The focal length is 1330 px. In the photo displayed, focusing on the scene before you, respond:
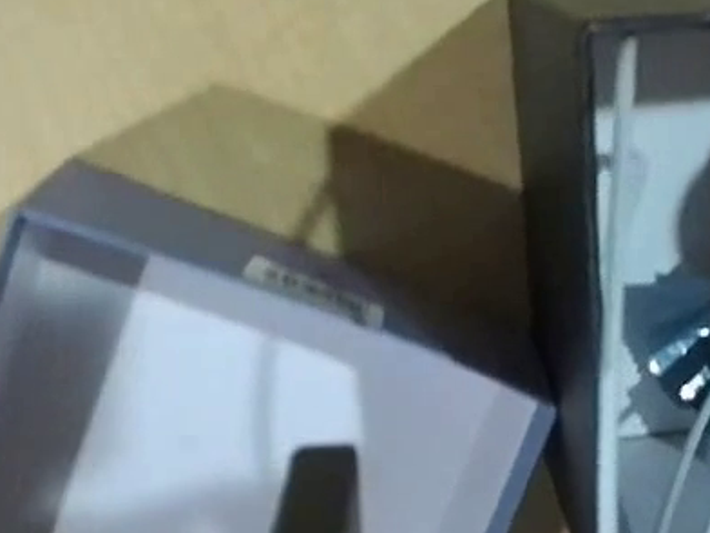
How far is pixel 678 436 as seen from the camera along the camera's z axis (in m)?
0.343

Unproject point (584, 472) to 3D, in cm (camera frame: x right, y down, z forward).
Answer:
(4.6, 4.1, 26.2)

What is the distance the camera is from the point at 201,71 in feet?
1.087

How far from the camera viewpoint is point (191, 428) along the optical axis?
353 millimetres

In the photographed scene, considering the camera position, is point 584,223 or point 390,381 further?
point 390,381

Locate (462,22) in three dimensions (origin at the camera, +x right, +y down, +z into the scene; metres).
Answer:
(0.027, -0.059, 0.328)

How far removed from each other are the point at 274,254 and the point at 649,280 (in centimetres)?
9.7

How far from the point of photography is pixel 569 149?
0.241 m

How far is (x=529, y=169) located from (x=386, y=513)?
0.104m

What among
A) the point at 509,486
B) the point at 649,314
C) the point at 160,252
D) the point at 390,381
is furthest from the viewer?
the point at 390,381

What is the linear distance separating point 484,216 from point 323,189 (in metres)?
0.042

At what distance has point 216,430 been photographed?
0.353 meters

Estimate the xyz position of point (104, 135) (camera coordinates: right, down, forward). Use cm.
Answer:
(-6.1, -3.2, 33.5)

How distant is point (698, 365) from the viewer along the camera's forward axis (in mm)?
324

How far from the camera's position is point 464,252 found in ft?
1.124

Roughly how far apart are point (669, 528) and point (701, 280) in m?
0.068

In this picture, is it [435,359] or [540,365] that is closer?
[435,359]

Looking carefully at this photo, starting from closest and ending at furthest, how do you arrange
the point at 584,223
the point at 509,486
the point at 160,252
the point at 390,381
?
1. the point at 584,223
2. the point at 160,252
3. the point at 509,486
4. the point at 390,381

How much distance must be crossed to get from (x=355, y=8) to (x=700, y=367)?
0.399 ft

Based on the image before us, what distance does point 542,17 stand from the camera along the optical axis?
266 millimetres

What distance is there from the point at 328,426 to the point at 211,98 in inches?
3.54

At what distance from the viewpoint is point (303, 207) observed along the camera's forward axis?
13.38 inches
